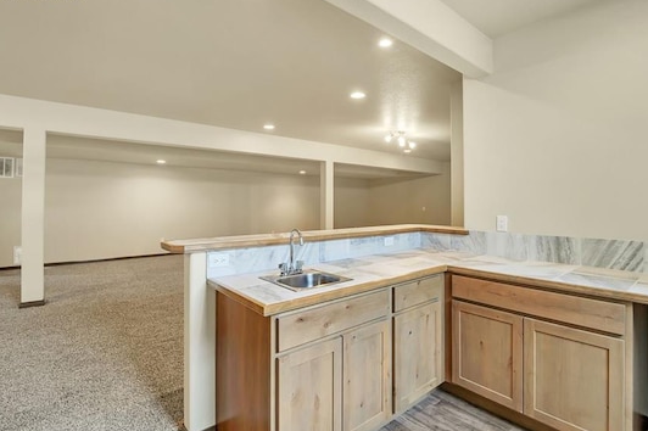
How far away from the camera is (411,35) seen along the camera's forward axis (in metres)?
2.03

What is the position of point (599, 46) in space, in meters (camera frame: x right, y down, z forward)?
(1.75, -1.07, 2.09)

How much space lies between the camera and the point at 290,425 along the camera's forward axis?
1436mm

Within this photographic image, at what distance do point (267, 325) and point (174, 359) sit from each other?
1863 millimetres

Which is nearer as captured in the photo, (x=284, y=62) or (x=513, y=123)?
(x=513, y=123)

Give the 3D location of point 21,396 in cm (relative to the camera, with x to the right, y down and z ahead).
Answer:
(-206, 123, 222)

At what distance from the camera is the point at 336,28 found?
2391 mm

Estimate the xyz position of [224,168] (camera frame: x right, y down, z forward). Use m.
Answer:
(-2.64, -1.24, 8.66)

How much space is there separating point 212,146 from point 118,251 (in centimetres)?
430

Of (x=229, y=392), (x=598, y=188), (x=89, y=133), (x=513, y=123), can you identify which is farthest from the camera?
(x=89, y=133)

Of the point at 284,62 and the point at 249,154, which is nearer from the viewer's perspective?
the point at 284,62

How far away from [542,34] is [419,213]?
894cm

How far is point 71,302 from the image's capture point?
4301mm

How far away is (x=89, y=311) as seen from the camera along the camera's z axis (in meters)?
4.00

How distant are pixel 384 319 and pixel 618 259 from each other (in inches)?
60.7

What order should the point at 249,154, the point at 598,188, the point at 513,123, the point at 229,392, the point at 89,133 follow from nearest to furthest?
the point at 229,392
the point at 598,188
the point at 513,123
the point at 89,133
the point at 249,154

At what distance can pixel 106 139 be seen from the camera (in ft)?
14.6

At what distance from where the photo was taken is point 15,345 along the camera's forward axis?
3.00 meters

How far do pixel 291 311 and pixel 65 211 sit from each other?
7648 millimetres

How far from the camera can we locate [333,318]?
5.23ft

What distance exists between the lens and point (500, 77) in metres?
2.57

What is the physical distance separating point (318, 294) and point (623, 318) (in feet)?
4.80

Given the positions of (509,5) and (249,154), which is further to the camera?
(249,154)
